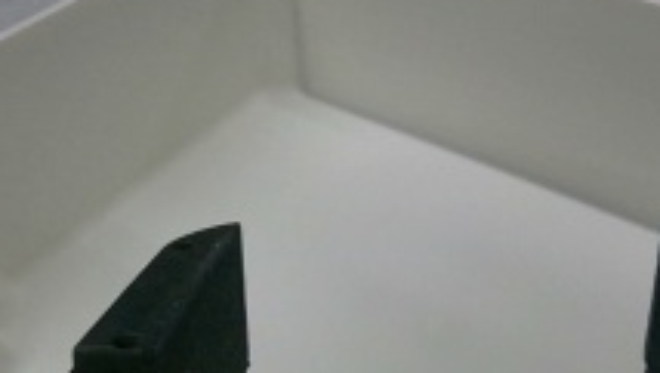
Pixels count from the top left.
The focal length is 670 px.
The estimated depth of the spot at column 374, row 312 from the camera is 22.3 centimetres.
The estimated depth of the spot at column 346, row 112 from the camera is 30.5 centimetres.
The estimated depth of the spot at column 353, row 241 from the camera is 24.7 centimetres.
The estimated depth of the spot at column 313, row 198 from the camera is 26.5 centimetres.
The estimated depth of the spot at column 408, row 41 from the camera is 26.7 centimetres.
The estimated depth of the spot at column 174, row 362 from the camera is 7.4 centimetres.
